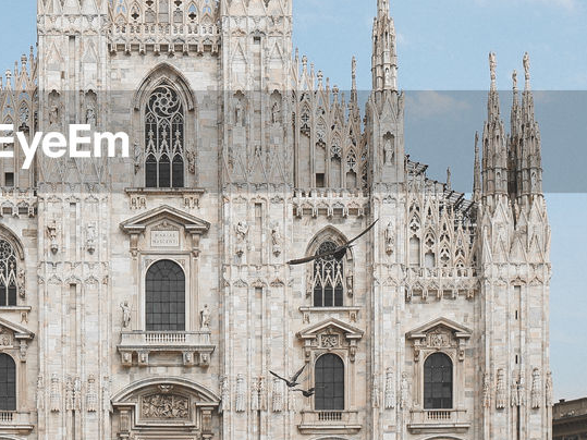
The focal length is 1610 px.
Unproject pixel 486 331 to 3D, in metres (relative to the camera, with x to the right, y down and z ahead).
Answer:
(6.38, 3.69, 54.28)

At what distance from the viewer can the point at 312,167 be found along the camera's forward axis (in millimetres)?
55321

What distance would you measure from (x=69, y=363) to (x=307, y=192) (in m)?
9.90

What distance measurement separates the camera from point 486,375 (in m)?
54.2

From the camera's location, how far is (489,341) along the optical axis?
54.2 metres

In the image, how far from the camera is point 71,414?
52875 mm

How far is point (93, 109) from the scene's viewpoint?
54.1 metres

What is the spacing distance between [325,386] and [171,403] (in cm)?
521

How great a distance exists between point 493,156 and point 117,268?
13323 millimetres

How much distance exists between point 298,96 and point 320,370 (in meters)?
9.37

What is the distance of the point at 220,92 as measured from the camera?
54.8 metres

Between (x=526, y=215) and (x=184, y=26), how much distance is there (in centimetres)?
1329

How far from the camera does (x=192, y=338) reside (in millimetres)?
53846

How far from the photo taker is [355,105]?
56.0 meters

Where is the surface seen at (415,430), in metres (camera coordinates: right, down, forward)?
(4.05, 7.03, 54.58)

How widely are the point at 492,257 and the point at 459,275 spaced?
1.37m

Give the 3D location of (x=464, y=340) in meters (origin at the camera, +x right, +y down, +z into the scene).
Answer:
(5.73, 4.04, 55.00)

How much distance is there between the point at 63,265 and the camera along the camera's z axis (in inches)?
2090
